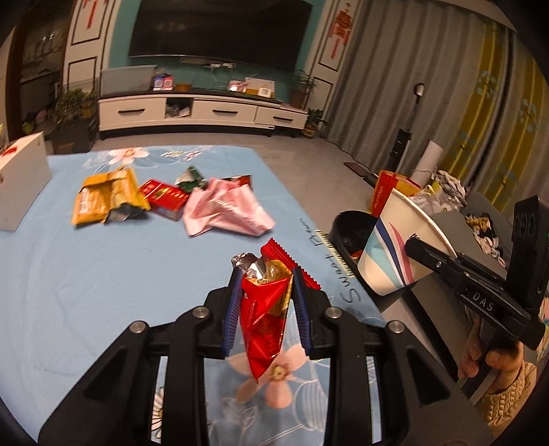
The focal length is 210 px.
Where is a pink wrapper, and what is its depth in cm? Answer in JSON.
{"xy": [229, 206], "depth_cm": 29.2}
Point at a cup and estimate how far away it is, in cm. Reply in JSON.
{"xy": [386, 267], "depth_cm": 18.2}
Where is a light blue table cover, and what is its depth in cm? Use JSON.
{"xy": [107, 276], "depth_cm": 20.4}
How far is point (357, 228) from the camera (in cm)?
47.7
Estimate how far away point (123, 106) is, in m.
1.223
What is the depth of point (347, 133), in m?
2.331
